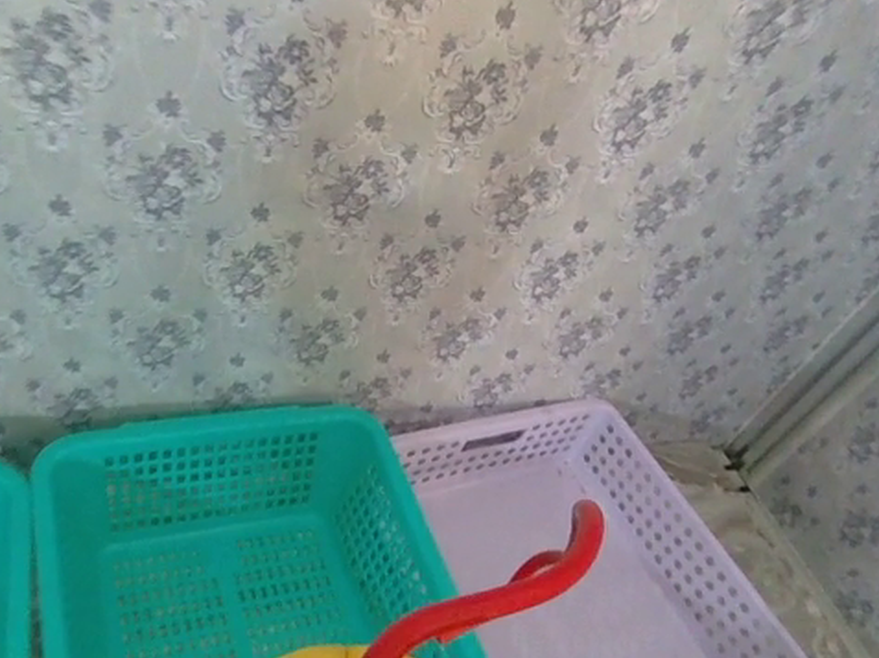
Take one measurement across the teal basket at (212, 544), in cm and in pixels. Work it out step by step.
Real size ≈ 26.4 cm
Edges: (42, 603), (402, 472)
Size in the image = √((402 - 42)² + (603 - 472)²) = 383 px
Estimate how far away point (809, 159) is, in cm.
51.6
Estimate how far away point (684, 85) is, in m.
0.444
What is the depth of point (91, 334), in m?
0.487
